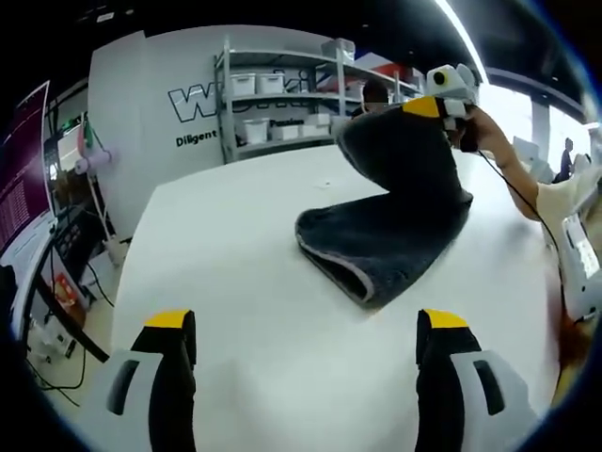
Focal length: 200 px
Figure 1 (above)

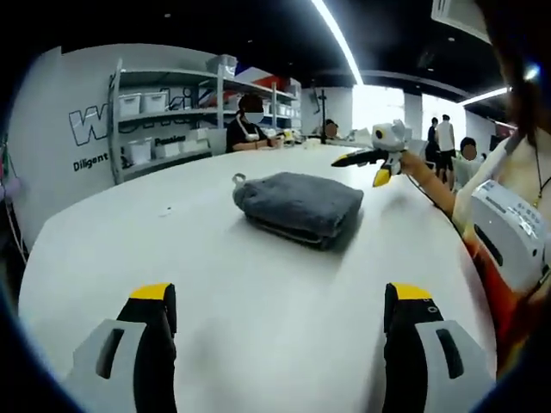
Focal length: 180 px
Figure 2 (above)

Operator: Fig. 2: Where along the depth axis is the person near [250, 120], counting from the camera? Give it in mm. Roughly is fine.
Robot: About 1538 mm.
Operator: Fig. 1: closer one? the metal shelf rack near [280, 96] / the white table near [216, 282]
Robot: The white table.
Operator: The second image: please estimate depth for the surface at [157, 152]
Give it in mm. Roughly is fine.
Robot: About 1891 mm.
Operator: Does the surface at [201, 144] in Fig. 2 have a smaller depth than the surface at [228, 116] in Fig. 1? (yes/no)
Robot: No.
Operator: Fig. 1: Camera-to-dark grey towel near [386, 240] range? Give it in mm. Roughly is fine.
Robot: About 237 mm.
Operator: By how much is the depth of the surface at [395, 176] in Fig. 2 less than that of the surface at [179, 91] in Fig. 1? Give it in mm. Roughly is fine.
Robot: 976 mm.
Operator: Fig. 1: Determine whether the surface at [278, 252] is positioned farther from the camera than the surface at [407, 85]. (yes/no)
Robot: No.
